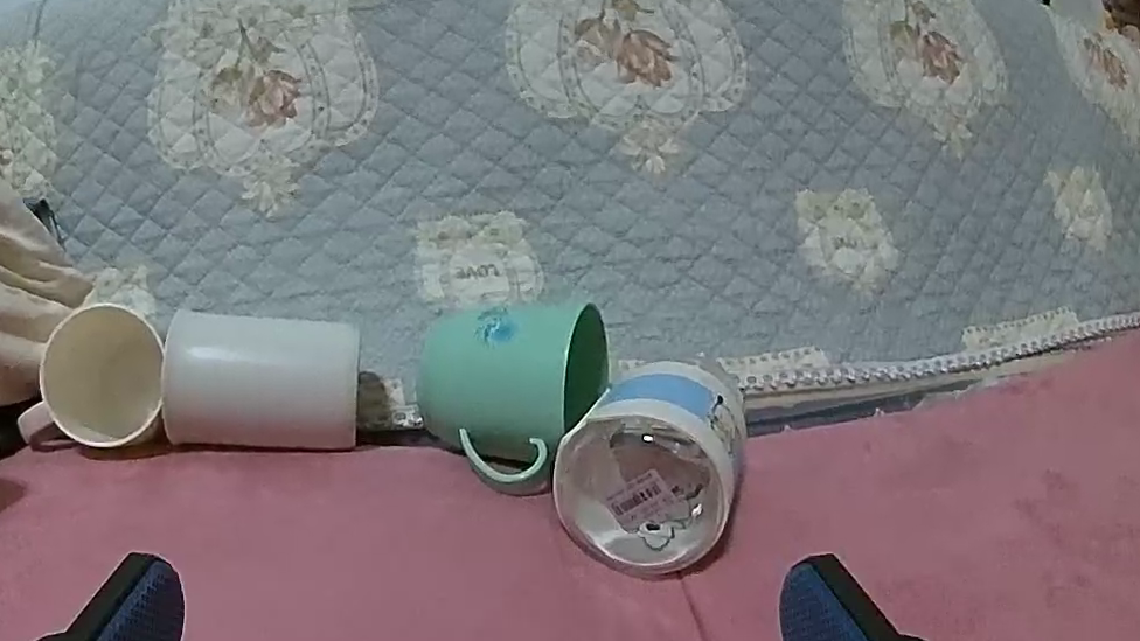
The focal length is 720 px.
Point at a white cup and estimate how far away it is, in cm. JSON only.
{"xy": [263, 380], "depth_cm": 37.9}
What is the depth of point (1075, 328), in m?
0.474
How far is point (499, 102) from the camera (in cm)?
51.8
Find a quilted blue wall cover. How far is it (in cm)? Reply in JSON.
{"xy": [602, 125], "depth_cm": 51.9}
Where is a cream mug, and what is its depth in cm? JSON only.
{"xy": [99, 376], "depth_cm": 37.8}
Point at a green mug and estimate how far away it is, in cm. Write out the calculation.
Position in the image: (514, 382)
Edges: (506, 306), (522, 467)
Size in the image = sqrt((522 - 506)**2 + (467 - 306)**2) = 162 px
True size ~ 8.5 cm
Distance from the camera = focal length * true size / size in the image = 720 * 8.5 / 162 = 37.8 cm
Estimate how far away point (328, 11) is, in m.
0.517
